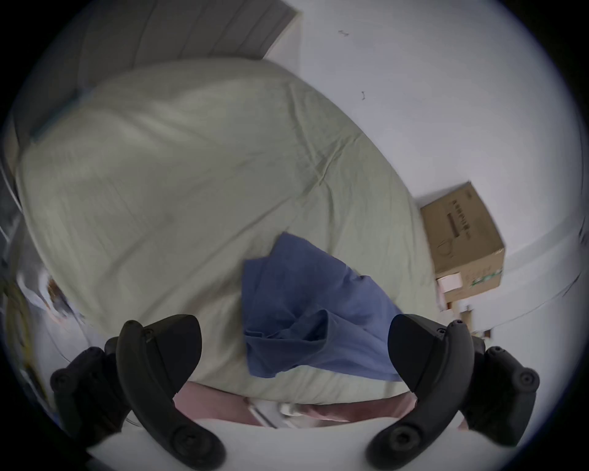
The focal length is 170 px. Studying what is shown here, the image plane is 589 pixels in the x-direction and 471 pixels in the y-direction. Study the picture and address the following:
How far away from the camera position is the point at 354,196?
16.31 inches

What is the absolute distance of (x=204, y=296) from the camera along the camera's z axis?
0.475ft

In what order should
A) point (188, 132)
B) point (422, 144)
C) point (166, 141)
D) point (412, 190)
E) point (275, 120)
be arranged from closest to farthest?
point (166, 141) → point (188, 132) → point (275, 120) → point (422, 144) → point (412, 190)

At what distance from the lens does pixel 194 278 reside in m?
0.145

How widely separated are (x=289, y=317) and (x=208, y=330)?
0.087 m

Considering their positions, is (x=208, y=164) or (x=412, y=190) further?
(x=412, y=190)

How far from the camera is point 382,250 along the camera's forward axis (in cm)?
40.1

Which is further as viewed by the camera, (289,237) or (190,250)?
(289,237)

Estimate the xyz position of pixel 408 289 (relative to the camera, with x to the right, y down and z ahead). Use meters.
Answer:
(0.344, 0.161, 0.439)

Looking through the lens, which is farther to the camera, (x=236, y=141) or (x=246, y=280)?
(x=236, y=141)

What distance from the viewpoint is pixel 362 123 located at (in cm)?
85.3

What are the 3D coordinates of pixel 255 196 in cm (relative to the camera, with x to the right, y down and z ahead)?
(-5.3, -5.5, 23.0)

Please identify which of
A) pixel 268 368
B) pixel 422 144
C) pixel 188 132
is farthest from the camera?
pixel 422 144

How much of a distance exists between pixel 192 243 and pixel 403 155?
1.224 metres

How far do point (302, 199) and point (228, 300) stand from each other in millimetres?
196

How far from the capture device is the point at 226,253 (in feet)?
0.577

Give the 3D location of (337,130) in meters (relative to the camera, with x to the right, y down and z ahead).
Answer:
(0.169, -0.414, 0.591)

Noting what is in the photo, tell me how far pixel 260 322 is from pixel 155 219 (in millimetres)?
152

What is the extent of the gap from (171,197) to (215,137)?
0.428ft

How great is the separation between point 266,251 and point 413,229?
78.5cm

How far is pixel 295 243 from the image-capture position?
0.234 m

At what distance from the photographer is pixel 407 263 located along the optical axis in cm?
49.6

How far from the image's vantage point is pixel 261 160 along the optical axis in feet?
0.871
